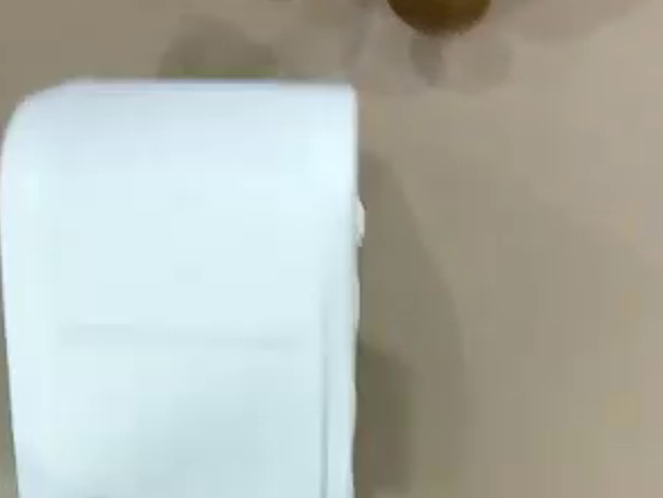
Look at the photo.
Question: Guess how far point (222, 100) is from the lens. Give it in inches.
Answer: 4.0 in.

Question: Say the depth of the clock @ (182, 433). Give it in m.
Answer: 0.101 m.

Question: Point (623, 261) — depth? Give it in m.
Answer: 0.164 m.

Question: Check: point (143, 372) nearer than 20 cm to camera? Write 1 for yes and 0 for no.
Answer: 1

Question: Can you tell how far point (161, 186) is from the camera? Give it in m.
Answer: 0.097 m.

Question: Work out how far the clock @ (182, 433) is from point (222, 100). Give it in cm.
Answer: 4.2 cm.

